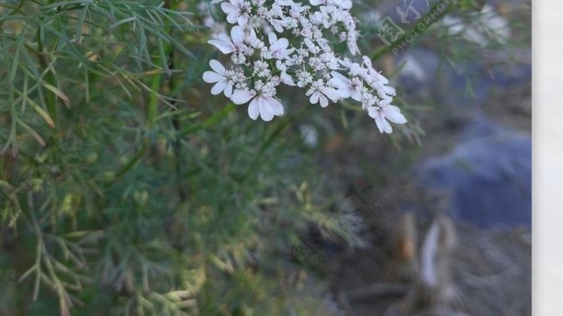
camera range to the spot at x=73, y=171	0.30 m
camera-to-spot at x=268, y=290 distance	0.37 m
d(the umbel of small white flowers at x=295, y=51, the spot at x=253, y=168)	0.09 m
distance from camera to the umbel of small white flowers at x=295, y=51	0.25 m
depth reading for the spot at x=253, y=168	0.33 m
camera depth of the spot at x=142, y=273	0.34 m
